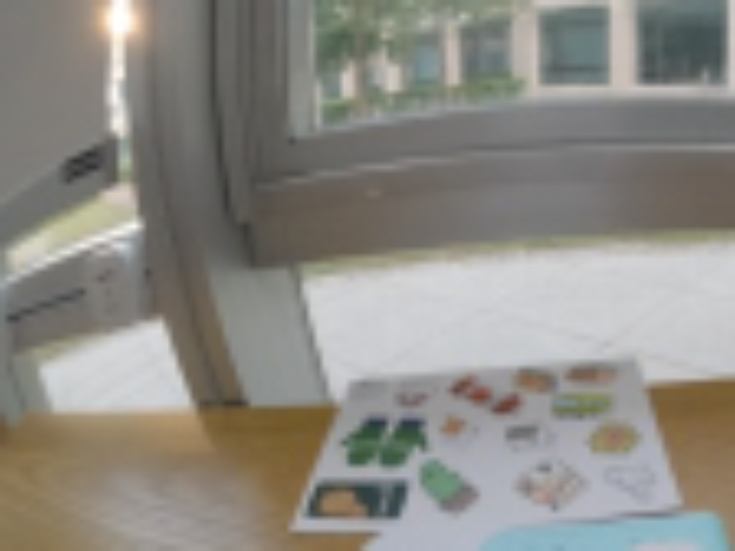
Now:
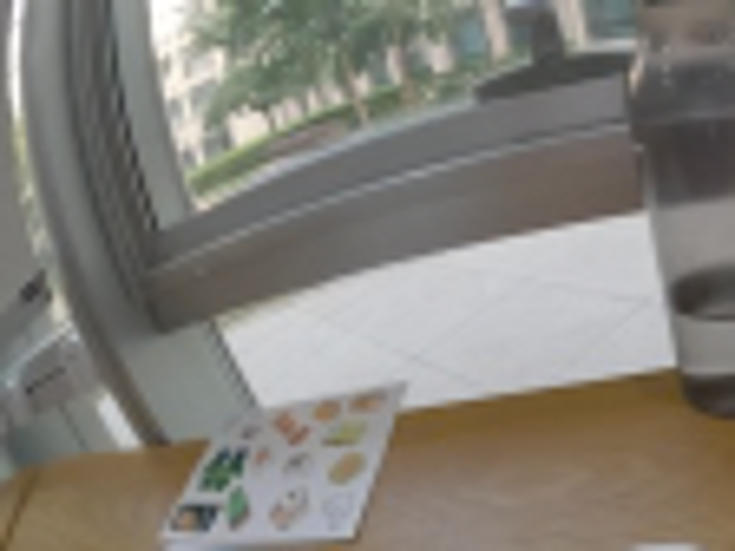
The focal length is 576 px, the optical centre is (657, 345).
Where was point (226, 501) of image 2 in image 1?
[415, 478]
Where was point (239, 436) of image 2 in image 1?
[394, 402]
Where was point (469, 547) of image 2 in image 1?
out of view
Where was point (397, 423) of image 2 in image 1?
[650, 396]
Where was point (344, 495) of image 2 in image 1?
[631, 467]
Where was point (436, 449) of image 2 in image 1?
[721, 419]
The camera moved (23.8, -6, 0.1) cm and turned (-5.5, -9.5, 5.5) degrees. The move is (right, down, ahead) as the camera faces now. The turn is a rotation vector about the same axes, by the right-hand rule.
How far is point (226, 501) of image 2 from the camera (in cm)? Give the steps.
In image 1: (415, 478)
Lens distortion: too large to triangulate
Depth by eye ≈ 31.6 cm
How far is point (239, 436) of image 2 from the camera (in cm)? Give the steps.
In image 1: (394, 402)
Lens distortion: too large to triangulate
Depth by eye ≈ 38.4 cm
